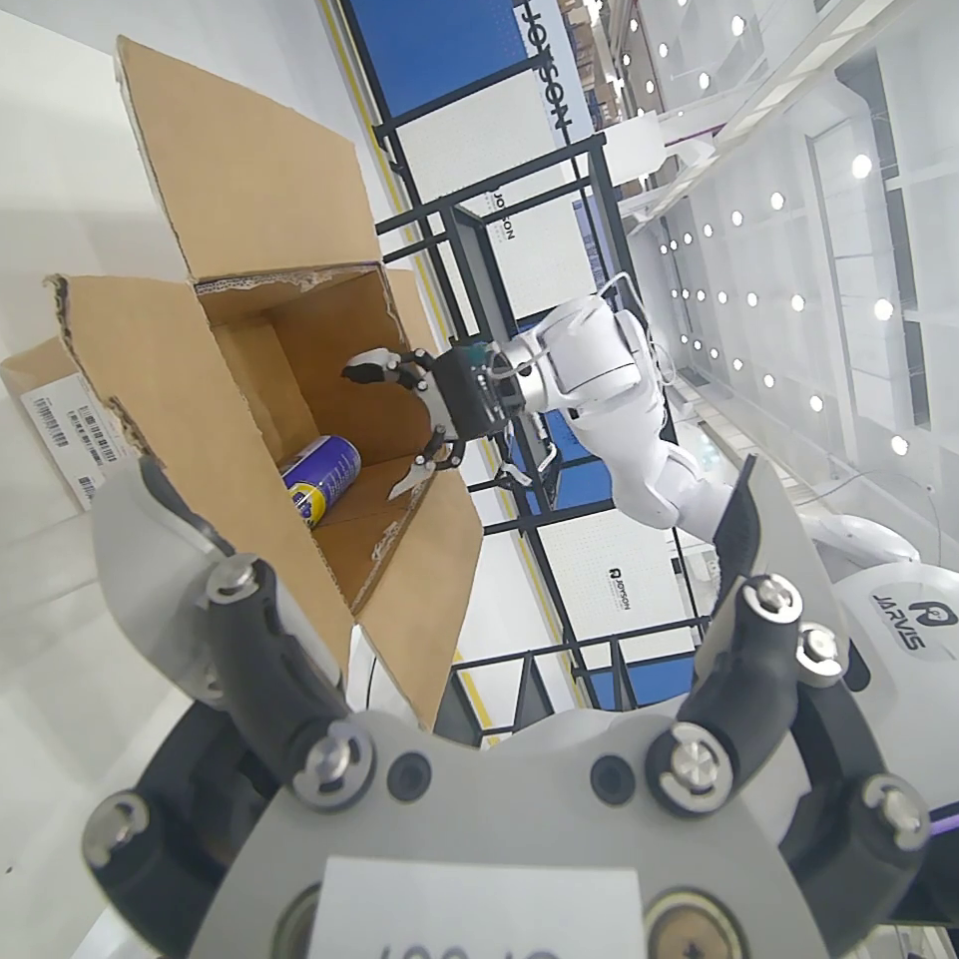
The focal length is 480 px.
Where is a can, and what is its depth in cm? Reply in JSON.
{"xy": [322, 473], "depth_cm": 48.1}
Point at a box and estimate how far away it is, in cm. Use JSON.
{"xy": [274, 196], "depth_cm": 33.5}
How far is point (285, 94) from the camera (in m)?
2.038
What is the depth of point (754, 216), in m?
5.243
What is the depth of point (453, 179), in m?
2.986
